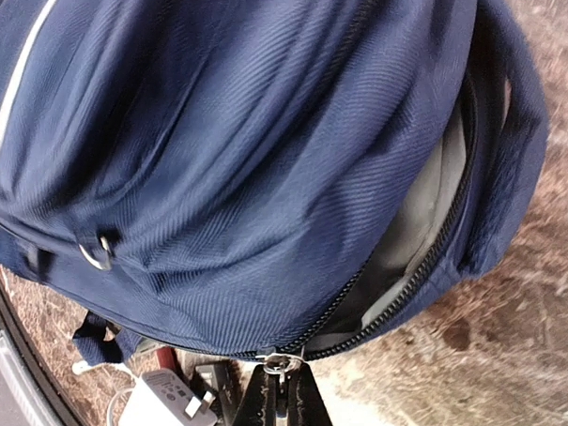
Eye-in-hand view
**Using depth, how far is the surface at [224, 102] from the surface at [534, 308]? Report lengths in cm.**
roughly 16.8 cm

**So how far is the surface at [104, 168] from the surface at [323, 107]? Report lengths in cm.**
roughly 5.0 cm

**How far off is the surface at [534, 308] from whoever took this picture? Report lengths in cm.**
roughly 12.4 cm

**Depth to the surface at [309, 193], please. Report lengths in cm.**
roughly 6.3 cm

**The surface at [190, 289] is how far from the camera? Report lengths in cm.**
roughly 7.8 cm

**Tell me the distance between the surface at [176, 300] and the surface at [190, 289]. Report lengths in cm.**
roughly 0.8 cm

